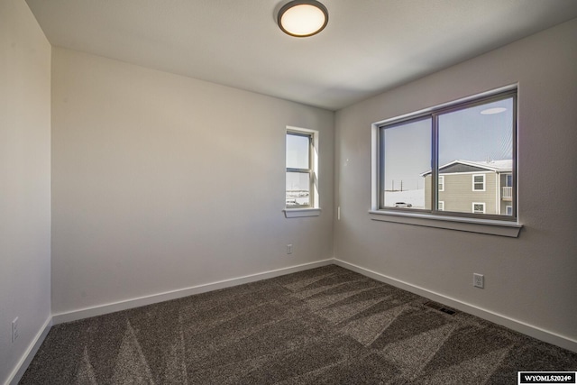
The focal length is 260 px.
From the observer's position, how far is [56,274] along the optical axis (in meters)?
2.30

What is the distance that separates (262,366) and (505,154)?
275 centimetres

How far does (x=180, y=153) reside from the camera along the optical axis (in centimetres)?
288

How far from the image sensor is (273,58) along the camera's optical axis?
8.22 ft

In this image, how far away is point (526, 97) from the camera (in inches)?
85.2

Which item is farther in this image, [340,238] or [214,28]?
[340,238]

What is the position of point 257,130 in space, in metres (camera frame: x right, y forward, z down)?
(-0.41, 3.41, -0.82)

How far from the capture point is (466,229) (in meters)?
2.54

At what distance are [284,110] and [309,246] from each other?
6.69ft

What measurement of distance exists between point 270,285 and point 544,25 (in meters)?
3.55

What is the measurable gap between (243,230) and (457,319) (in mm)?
2442

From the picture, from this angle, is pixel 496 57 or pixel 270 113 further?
pixel 270 113

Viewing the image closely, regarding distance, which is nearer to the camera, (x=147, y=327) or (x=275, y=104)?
(x=147, y=327)

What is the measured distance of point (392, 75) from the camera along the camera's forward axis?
2855 millimetres

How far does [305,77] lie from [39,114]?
2.45m

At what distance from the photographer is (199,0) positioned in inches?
68.8

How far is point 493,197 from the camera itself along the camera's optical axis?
2486 millimetres

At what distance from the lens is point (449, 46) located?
7.47ft

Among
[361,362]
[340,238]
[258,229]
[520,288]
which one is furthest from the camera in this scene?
[340,238]

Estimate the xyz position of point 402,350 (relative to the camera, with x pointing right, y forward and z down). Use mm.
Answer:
(864, 1954, 1195)

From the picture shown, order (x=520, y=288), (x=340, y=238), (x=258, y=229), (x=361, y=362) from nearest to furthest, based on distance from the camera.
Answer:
(x=361, y=362) → (x=520, y=288) → (x=258, y=229) → (x=340, y=238)

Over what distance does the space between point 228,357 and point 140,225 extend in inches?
63.2

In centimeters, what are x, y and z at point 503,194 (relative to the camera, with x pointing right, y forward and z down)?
(201, 241, 2)
